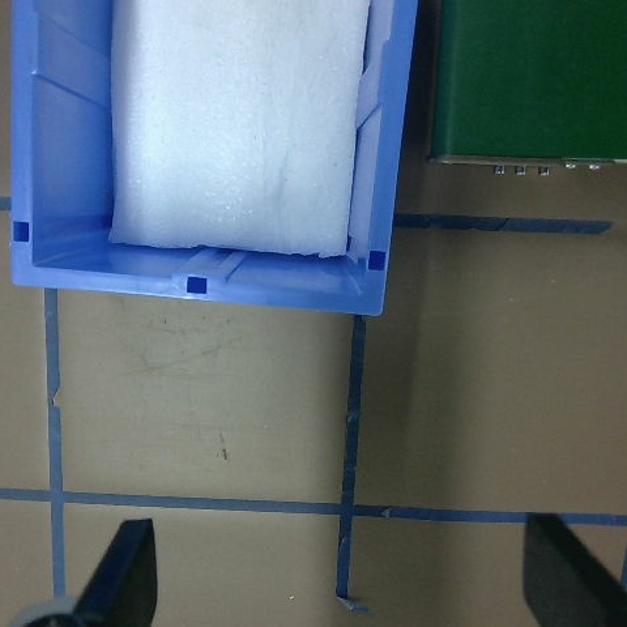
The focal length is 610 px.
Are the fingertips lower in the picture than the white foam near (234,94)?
Yes.

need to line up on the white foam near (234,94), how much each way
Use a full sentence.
In the plane normal to the approach direction, the tool must move to align with the white foam near (234,94) by 5.0 centimeters left and 17.6 centimeters up.

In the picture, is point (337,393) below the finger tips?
No.

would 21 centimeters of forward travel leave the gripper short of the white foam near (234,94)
yes

